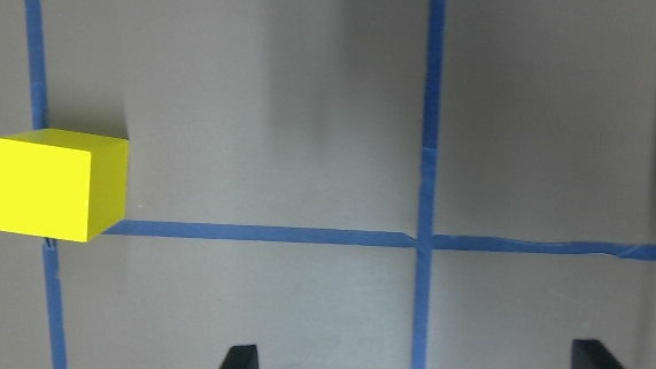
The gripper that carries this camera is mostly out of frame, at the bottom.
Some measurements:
(1) Estimate the distance between the fingertips and the block at x=62, y=177. (in millimetres) Number only.
Solution: 224
